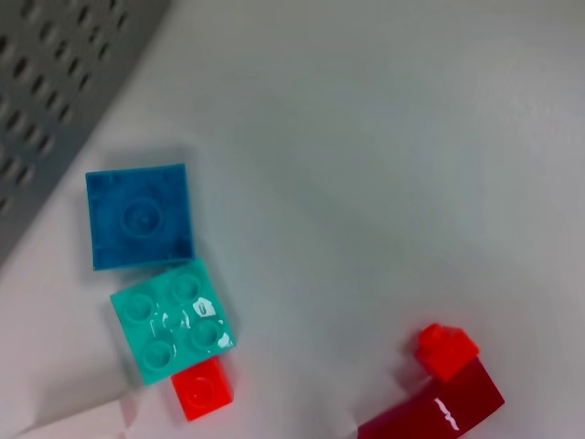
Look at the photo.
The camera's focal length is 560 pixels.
Depth reading at the small red block at (446, 350)? Answer: 7.3 inches
How much distance separates the camera from the blue block at (140, 216)? Answer: 7.2 inches
Depth-wise, the tiny red block at (202, 387) or the spot at (532, 97): which comes first? Answer: The tiny red block at (202, 387)
Tell me how far into the scene the spot at (108, 392) sits, measured from the camera. Answer: 7.2 inches
camera to the spot at (473, 409) distance pls Answer: 7.1 inches
